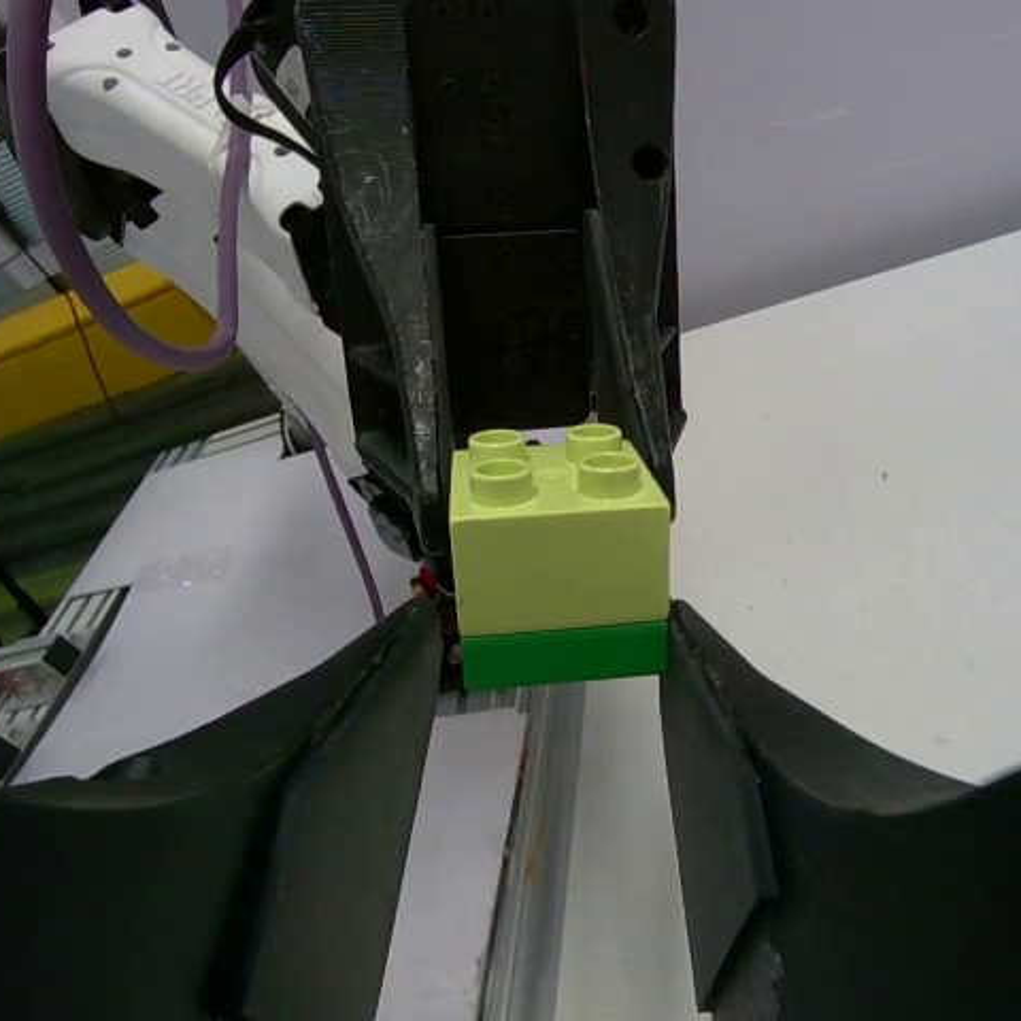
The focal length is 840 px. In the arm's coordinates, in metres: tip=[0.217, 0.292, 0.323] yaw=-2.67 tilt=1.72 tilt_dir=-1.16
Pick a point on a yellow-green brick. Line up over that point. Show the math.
Yellow-green brick: at (556, 526)
Spot straight below the gripper: (548, 615)
Offset right in the picture ≈ 0.016 m
Offset up in the picture ≈ -0.014 m (measured in the arm's xy plane; from this camera angle, the point appears above the landing spot)
Picture right, in the arm's axes = (cos(yaw), sin(yaw)) = (cos(-2.67), sin(-2.67)) = (-0.891, -0.454)
Picture up, in the arm's axes = (-sin(yaw), cos(yaw)) = (0.454, -0.891)
Move = offset right · picture right + offset up · picture up = 0.016 · (-0.891, -0.454) + (-0.014) · (0.454, -0.891) = (-0.021, 0.005) m
New position = tip + move = (0.217, 0.292) + (-0.021, 0.005) = (0.196, 0.297) m
Length of the move = √((-0.021)² + 0.005²) = 0.022 m
Already lined up (within 0.02 m)? 0.022 ≥ 0.02, so no
